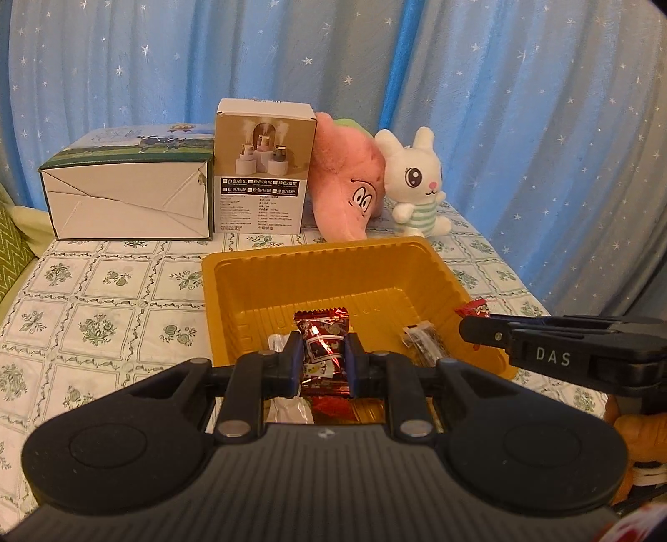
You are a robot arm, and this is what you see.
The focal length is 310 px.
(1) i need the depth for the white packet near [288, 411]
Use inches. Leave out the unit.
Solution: 8.8
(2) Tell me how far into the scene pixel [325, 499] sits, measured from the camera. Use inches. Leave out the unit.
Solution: 1.6
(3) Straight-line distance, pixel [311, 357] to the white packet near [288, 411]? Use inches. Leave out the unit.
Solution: 4.2
